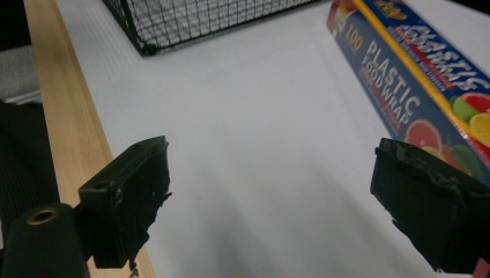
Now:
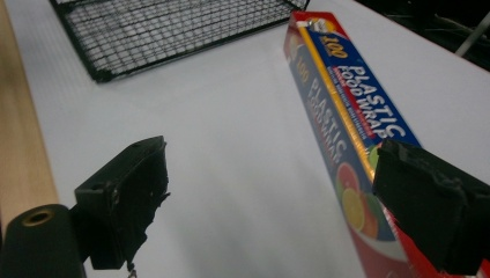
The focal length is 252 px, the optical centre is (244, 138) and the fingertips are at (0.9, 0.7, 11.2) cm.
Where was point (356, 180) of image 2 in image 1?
[437, 135]
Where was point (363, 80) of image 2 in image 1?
[429, 38]
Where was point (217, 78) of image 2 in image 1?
[263, 51]
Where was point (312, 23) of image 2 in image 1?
out of view
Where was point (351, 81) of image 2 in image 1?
[417, 39]
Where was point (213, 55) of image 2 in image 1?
[255, 30]
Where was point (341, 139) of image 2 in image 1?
[412, 96]
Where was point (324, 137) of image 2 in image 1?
[385, 100]
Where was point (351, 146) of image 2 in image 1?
[428, 98]
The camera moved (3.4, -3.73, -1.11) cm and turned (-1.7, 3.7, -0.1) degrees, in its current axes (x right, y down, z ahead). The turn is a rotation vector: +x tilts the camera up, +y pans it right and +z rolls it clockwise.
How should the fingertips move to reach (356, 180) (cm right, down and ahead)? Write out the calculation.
Same point in image 1: (437, 135)
Lens distortion: small
Without the rotation = (437, 135) rotated by (1.7, -3.7, 0.1) degrees = (413, 128)
Disparity in x = 413 - 356 = 57 px
Pixels from centre = 413 - 244 = 169 px
Depth = (focal length * move right - pixels from centre * move ahead) / disparity = (252 * 3.4 - 169 * (-1.11)) / 57 = (856.8 - (-187.59)) / 57 = 1044.39 / 57 = 18.3 cm
Right of the camera = (x - centre x) * depth / focal length = (356 - 244) * 18.3 / 252 = 8.1 cm
Down from the camera = (y - centre y) * depth / focal length = (180 - 138) * 18.3 / 252 = 3.1 cm
Offset = (right, down, depth) - fingertips = (8.1, 3.1, 18.3) - (0.9, 0.7, 11.2) = (7.2, 2.4, 7.1) cm
Between the fingers? no
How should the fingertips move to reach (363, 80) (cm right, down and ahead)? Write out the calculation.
Same point in image 1: (429, 38)
Lens distortion: small
Without the rotation = (429, 38) rotated by (1.7, -3.7, 0.1) degrees = (407, 34)
Disparity in y = 34 - 80 = -46 px
Pixels from centre = 34 - 138 = -104 px
Depth = (focal length * move down - pixels from centre * move ahead) / disparity = (252 * (-3.73) - (-104) * (-1.11)) / (-46) = (-939.96 - 115.44) / (-46) = -1055.4 / (-46) = 22.9 cm
Right of the camera = (x - centre x) * depth / focal length = (363 - 244) * 22.9 / 252 = 10.8 cm
Down from the camera = (y - centre y) * depth / focal length = (80 - 138) * 22.9 / 252 = -5.3 cm
Offset = (right, down, depth) - fingertips = (10.8, -5.3, 22.9) - (0.9, 0.7, 11.2) = (9.9, -6.0, 11.7) cm
Between the fingers? no
